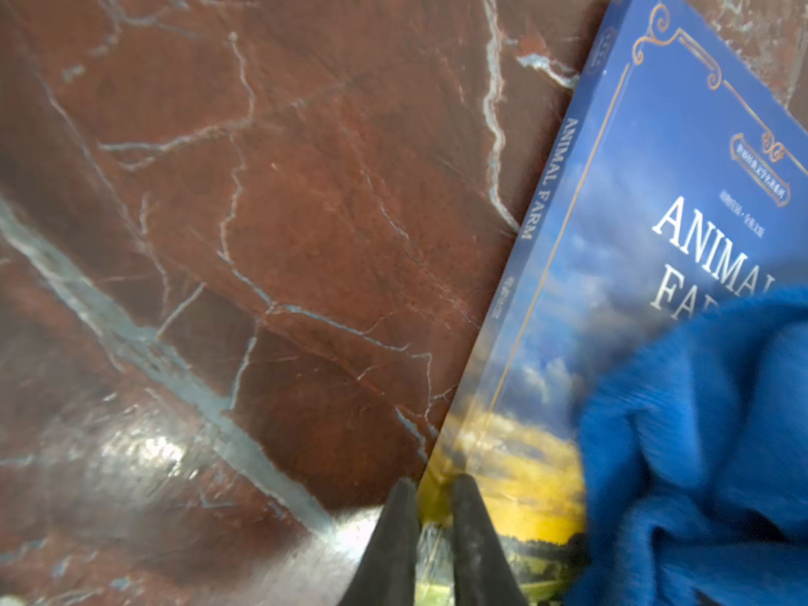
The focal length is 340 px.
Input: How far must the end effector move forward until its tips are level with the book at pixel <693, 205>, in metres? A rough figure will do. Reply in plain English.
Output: Ignoring sideways offset, the book at pixel <693, 205> is ahead of the fingertips along the gripper's pointing direction by 0.05 metres.
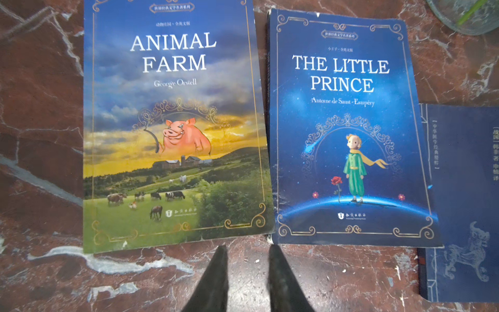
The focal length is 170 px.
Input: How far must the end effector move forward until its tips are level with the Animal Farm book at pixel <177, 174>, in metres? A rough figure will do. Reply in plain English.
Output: Ignoring sideways offset, the Animal Farm book at pixel <177, 174> is ahead of the fingertips along the gripper's pointing direction by 0.06 metres.
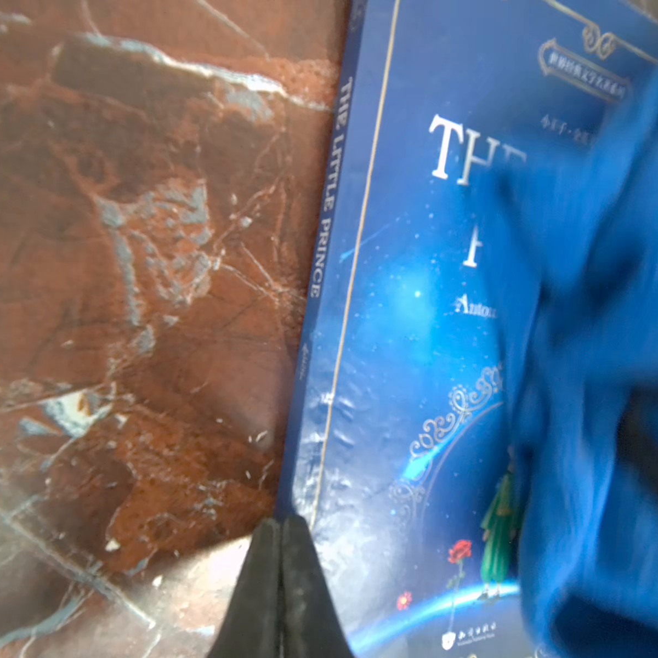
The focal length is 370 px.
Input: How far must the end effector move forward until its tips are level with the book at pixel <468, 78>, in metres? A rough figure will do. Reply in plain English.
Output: Ignoring sideways offset, the book at pixel <468, 78> is ahead of the fingertips along the gripper's pointing direction by 0.06 metres.
